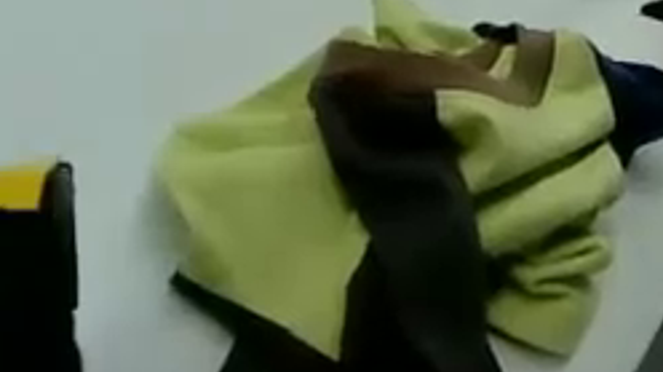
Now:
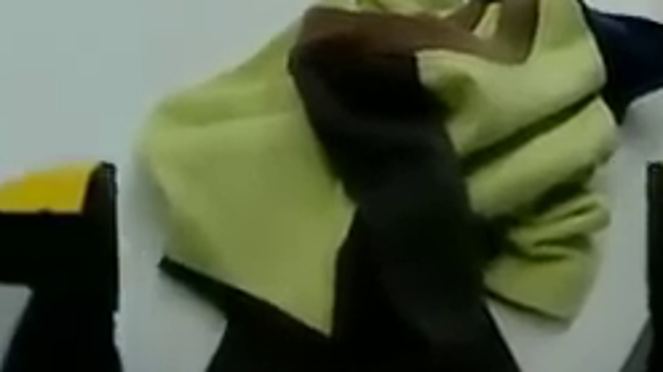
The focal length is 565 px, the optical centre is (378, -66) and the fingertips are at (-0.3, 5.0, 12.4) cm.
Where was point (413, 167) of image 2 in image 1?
[426, 202]
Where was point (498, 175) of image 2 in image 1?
[506, 213]
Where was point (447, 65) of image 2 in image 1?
[464, 105]
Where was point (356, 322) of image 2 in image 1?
[365, 349]
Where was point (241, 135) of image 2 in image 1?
[260, 163]
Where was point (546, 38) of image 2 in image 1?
[559, 83]
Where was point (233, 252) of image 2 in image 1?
[245, 275]
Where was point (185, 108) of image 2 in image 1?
[204, 133]
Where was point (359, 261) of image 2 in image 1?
[371, 289]
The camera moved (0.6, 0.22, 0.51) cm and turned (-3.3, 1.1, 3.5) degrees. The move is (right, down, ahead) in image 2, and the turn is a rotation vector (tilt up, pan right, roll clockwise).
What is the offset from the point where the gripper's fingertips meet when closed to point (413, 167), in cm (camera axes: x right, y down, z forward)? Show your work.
Same point in image 1: (426, 202)
Lens distortion: too large to triangulate
Estimated depth: about 16.4 cm
Right of the camera: about 1.1 cm
Down from the camera: about 7.2 cm
From the fingertips = (right, down, depth) - fingertips = (1.1, 7.2, 16.4) - (-0.3, 5.0, 12.4) = (1.4, 2.2, 4.0) cm
Between the fingers? no
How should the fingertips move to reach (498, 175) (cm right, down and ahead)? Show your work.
Same point in image 1: (506, 213)
Lens distortion: too large to triangulate
Estimated depth: about 18.1 cm
Right of the camera: about 4.2 cm
Down from the camera: about 8.4 cm
From the fingertips = (right, down, depth) - fingertips = (4.2, 8.4, 18.1) - (-0.3, 5.0, 12.4) = (4.5, 3.4, 5.7) cm
Between the fingers? no
